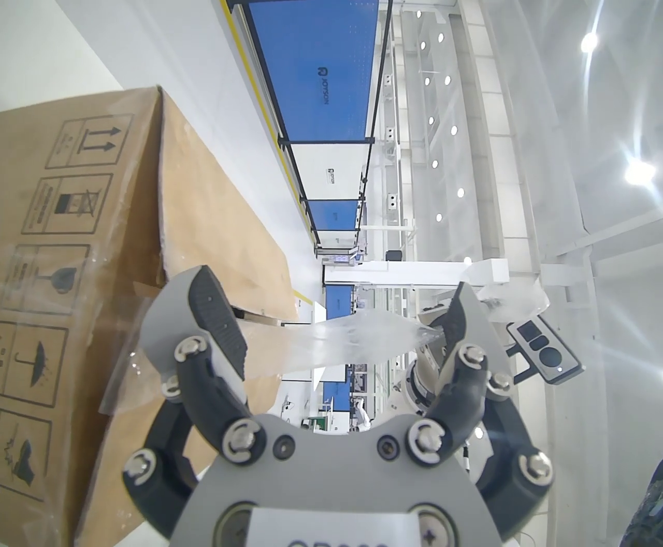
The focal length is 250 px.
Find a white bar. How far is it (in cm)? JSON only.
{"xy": [493, 270], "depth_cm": 517.3}
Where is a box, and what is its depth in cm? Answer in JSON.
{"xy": [114, 196], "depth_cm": 11.4}
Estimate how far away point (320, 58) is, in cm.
195.3
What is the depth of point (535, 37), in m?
4.216
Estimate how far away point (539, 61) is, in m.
4.265
